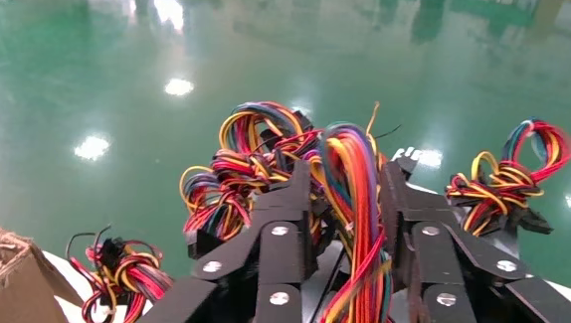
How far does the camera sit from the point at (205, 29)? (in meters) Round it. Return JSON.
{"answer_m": 2.9}
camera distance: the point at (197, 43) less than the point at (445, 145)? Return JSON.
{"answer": false}
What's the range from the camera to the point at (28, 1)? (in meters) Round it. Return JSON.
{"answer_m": 3.0}
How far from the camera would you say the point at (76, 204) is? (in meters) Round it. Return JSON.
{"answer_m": 1.6}
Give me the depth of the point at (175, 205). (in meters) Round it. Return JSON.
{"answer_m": 1.7}
